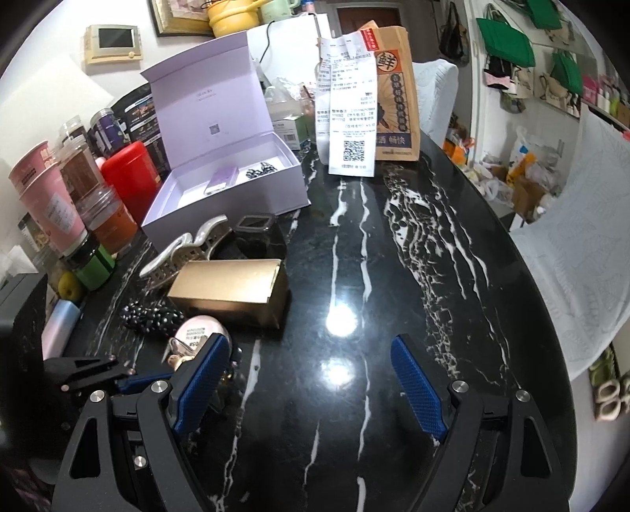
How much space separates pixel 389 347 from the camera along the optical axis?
165 millimetres

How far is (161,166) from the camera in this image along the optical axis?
411 mm

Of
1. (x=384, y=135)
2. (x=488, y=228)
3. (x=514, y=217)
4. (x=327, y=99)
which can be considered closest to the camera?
(x=488, y=228)

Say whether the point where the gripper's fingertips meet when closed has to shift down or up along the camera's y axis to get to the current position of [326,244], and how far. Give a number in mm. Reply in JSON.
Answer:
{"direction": "up", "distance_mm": 62}

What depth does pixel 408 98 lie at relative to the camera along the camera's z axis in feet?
0.892

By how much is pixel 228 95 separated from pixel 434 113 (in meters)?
0.490

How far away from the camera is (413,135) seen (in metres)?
0.316

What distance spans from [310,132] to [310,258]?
1.232 ft

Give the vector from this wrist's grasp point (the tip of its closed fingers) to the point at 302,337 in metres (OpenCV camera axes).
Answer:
(-0.007, 0.017, 0.055)

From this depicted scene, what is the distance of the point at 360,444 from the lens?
0.400ft

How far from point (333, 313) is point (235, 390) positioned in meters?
0.100

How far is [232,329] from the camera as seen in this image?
0.654ft

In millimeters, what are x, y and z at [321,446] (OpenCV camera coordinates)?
(7, 114, 125)

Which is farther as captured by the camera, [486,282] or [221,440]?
[486,282]

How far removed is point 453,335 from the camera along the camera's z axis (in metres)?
0.159

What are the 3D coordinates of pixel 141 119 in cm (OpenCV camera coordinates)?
(-35.7, -31.7, 34.7)

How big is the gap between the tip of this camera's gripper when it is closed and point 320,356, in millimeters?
51

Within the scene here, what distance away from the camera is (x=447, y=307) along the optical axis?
0.176 meters

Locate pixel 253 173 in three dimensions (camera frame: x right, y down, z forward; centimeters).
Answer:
(-9.2, -15.3, 36.2)

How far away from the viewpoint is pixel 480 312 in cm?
16.5

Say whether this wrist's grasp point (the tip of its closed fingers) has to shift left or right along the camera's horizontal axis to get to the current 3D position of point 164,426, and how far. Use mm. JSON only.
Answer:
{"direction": "left", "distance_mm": 45}

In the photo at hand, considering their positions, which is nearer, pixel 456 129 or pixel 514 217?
pixel 514 217

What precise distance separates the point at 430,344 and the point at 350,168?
0.896 feet

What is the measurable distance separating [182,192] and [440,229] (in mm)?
464

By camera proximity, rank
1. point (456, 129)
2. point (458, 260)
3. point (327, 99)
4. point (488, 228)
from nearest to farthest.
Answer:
point (458, 260), point (488, 228), point (327, 99), point (456, 129)

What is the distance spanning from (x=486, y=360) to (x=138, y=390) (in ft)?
0.862

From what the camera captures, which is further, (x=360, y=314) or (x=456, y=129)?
(x=456, y=129)
